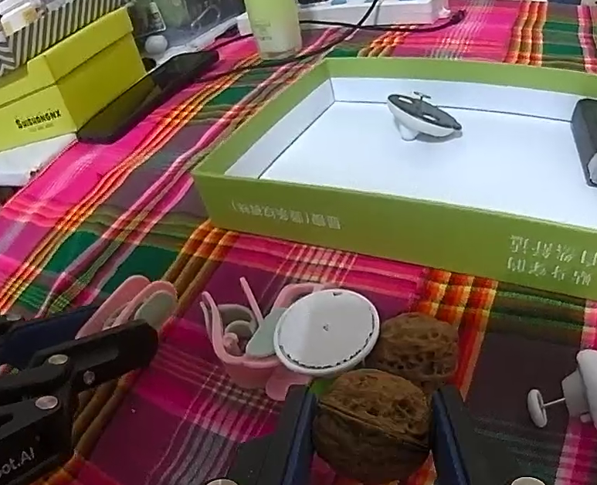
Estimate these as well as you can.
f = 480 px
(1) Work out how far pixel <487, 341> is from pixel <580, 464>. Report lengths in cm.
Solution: 6 cm
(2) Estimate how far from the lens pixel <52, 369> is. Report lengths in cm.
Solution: 13 cm
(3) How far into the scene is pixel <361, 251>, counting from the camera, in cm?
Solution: 21 cm
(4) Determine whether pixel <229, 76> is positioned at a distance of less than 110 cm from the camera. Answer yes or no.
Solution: yes
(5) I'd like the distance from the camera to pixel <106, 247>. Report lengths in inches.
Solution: 11 in
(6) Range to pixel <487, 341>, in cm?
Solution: 16 cm
